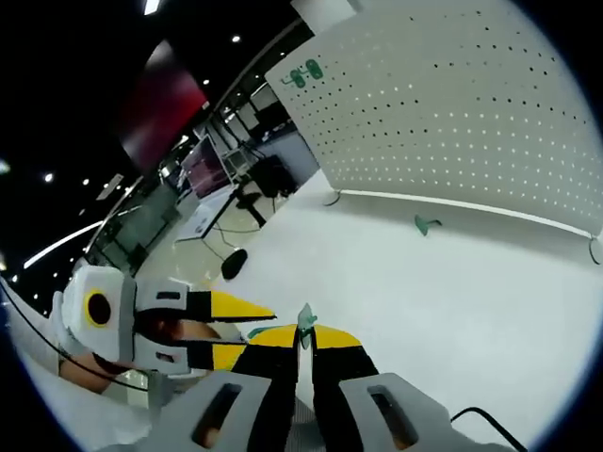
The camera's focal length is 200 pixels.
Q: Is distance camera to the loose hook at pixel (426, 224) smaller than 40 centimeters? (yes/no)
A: Yes.
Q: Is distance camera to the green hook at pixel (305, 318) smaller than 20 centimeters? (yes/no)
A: Yes.
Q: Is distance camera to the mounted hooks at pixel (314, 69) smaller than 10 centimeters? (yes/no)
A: No.
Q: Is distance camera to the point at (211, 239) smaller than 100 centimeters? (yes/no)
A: No.
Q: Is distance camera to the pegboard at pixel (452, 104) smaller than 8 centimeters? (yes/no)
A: No.
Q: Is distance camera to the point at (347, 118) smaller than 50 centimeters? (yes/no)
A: Yes.
